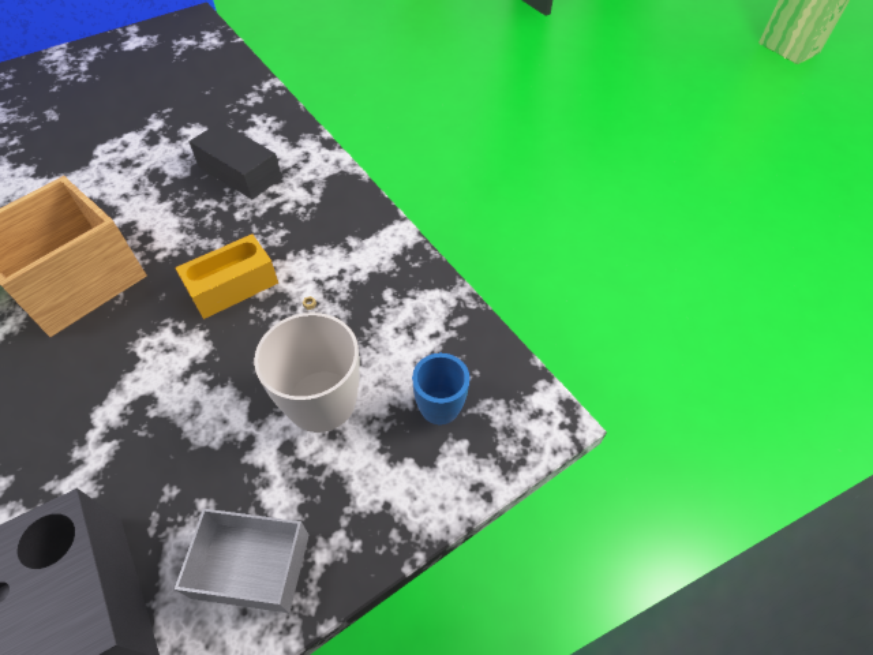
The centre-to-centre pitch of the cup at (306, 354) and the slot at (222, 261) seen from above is 19cm.
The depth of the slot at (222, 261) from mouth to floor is 2cm.
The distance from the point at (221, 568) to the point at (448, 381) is 25cm.
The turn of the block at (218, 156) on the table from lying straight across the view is 38 deg.
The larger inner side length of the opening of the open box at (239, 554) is 8cm.
